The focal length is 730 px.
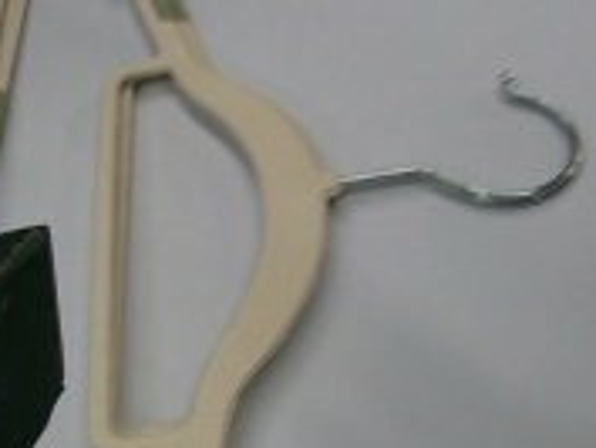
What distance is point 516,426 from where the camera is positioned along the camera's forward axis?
0.180 metres

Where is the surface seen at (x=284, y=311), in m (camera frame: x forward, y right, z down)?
(0.205, -0.004, 0.024)

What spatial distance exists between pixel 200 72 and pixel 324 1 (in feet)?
0.204

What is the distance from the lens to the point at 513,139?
0.777 ft

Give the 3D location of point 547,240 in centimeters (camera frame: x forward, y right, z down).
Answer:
(21.1, 7.1, 0.5)

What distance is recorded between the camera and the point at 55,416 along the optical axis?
0.655 feet

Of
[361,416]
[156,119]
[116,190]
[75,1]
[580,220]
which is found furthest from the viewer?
[75,1]

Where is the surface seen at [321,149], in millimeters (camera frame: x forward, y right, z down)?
(247, 8, -25)

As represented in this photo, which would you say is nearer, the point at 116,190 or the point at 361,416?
the point at 361,416

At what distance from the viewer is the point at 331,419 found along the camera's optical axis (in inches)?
7.40

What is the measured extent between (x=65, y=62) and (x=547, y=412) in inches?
8.85

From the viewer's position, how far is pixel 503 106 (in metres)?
0.247

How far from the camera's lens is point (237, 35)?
0.291m

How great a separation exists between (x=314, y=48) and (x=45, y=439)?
0.167 meters

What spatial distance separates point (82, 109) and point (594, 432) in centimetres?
20.6

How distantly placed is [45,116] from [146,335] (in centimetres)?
11.2

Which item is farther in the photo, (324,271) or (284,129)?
(284,129)

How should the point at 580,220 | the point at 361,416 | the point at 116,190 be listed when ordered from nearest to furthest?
the point at 361,416
the point at 580,220
the point at 116,190

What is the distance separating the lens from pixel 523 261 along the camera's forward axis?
0.208m

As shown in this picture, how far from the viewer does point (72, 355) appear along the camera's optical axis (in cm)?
21.2

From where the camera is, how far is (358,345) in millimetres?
200

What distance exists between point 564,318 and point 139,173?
14.4 centimetres

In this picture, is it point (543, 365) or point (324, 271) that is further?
point (324, 271)
